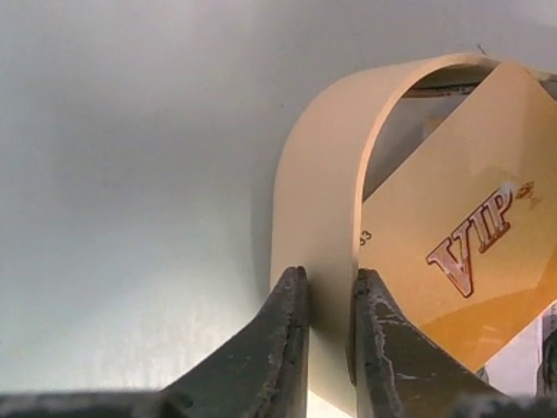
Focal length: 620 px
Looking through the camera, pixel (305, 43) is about 17.4 centimetres away.
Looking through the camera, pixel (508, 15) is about 22.1 centimetres away.
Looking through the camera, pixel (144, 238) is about 15.4 centimetres away.
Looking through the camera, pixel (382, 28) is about 18.9 centimetres away.
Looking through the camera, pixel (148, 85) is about 15.1 centimetres away.
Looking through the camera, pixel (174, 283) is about 15.9 centimetres away.
